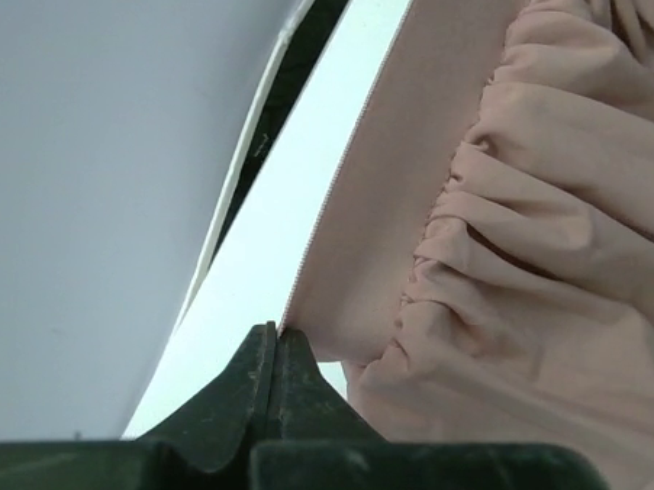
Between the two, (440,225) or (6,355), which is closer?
(440,225)

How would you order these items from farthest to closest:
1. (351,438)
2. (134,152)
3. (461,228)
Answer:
1. (134,152)
2. (461,228)
3. (351,438)

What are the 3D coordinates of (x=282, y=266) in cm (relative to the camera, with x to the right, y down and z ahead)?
(-4.8, 2.3, 60.0)

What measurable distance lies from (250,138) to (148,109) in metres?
0.138

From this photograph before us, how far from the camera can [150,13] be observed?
52.8 cm

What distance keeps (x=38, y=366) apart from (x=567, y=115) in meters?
0.600

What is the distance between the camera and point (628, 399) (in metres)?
0.178

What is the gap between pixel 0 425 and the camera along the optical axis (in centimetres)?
59.2

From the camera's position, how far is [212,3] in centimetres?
57.6

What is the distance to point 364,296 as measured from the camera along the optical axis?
0.163m

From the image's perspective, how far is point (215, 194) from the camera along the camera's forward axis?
26.95 inches

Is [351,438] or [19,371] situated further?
[19,371]

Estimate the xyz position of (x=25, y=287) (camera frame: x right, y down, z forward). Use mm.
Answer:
(-300, 42, 547)

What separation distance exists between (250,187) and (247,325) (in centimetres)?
16.4

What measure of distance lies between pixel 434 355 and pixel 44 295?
514 millimetres

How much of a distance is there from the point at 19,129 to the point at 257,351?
45.6 centimetres

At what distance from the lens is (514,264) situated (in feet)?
0.576

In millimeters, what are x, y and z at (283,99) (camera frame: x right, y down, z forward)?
(-50, -166, 658)

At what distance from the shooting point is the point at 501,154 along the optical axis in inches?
6.87

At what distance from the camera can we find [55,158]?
516 millimetres

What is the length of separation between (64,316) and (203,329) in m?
0.151

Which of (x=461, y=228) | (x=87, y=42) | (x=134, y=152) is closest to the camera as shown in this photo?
(x=461, y=228)

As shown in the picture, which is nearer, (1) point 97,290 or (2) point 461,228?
(2) point 461,228
